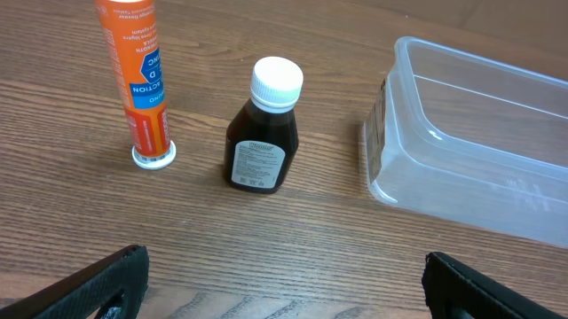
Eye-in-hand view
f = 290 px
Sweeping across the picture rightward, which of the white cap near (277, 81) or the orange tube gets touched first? the orange tube
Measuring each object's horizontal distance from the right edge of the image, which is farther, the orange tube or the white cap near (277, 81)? the orange tube
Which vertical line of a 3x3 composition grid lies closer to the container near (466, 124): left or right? right
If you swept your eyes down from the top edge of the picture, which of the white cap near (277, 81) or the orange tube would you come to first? the orange tube
